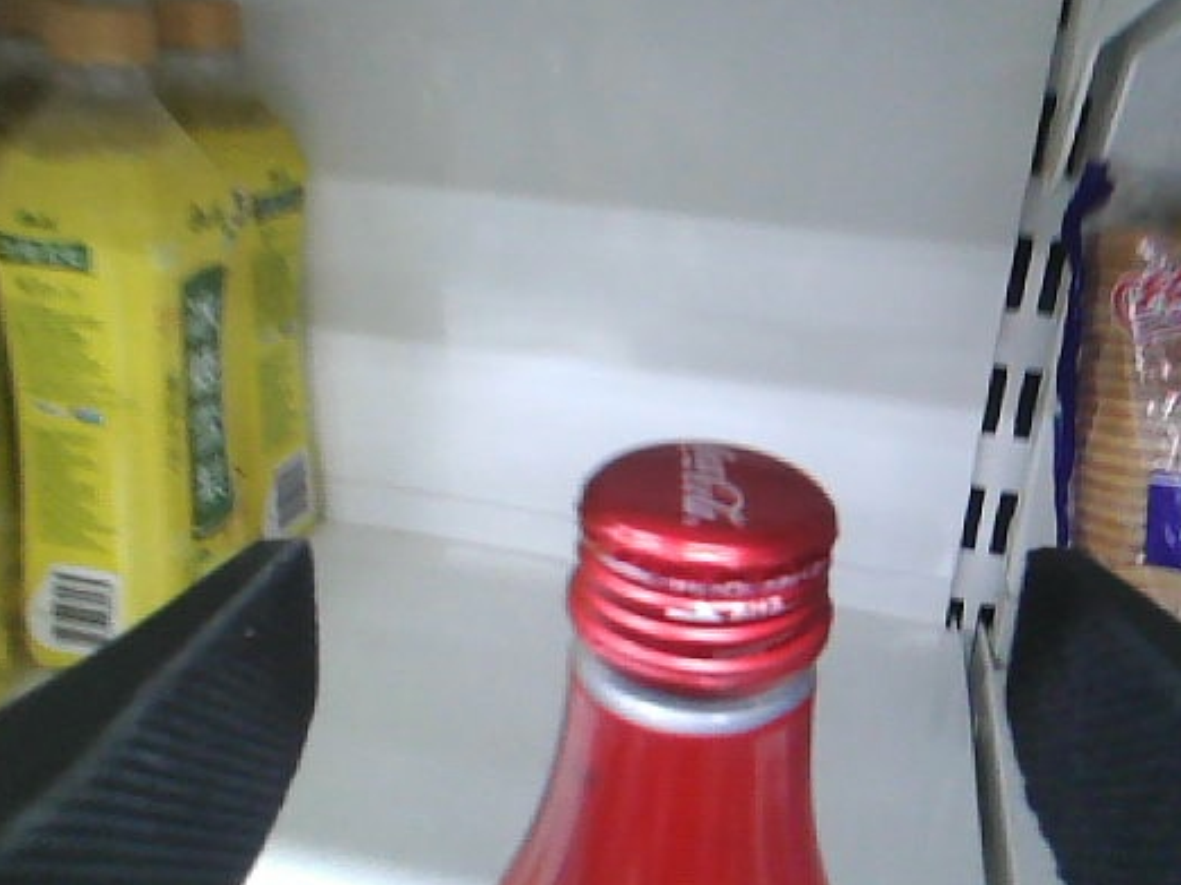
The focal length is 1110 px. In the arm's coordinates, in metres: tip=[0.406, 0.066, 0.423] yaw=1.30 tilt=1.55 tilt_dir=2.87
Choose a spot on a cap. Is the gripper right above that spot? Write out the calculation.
Cap: at (709, 551)
Where the gripper would land: (676, 620)
Offset right in the image ≈ 0.001 m
Offset up in the image ≈ -0.012 m, ignoring height (the point only appears above the landing spot because of the viewpoint)
Image right, in the arm's axes = (cos(yaw), sin(yaw)) = (cos(1.30), sin(1.30)) = (0.267, 0.964)
Image up, in the arm's axes = (-sin(yaw), cos(yaw)) = (-0.964, 0.267)
Move = offset right × image right + offset up × image up = 0.001 × (0.267, 0.964) + (-0.012) × (-0.964, 0.267) = (0.012, -0.002) m
New position = tip + move = (0.406, 0.066) + (0.012, -0.002) = (0.418, 0.064) m
Length of the move = √(0.012² + (-0.002)²) = 0.012 m
Lined up (within 0.02 m)? 0.012 < 0.02, so yes
